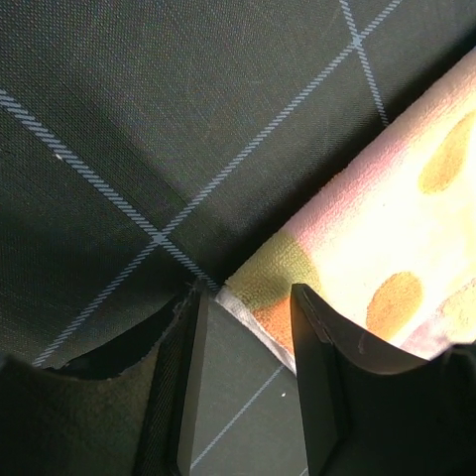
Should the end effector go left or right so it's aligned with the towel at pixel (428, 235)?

right

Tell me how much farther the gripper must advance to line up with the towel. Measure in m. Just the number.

0.056

